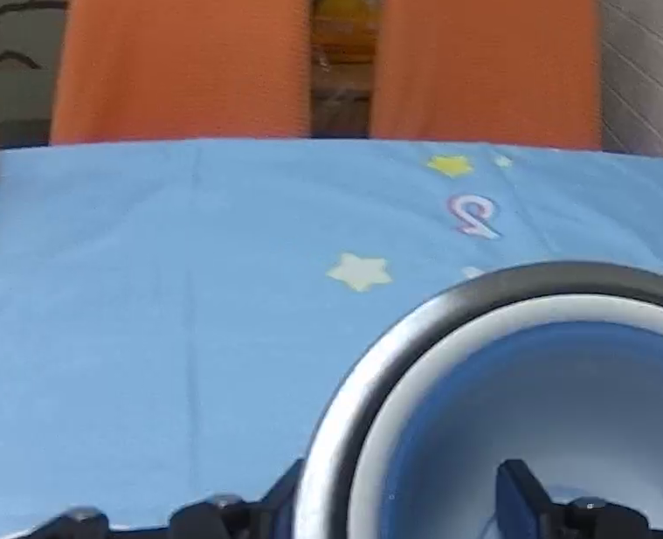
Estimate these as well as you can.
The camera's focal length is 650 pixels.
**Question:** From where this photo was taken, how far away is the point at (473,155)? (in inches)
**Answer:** About 20.9 in from the camera.

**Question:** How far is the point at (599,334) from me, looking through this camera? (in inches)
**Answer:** Looks like 5.7 in.

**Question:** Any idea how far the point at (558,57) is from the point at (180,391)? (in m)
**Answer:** ~0.848 m

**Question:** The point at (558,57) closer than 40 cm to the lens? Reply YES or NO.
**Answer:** NO

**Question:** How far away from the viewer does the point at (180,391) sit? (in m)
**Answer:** Roughly 0.316 m from the viewpoint.

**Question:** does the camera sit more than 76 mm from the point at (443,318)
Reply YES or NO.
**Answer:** YES

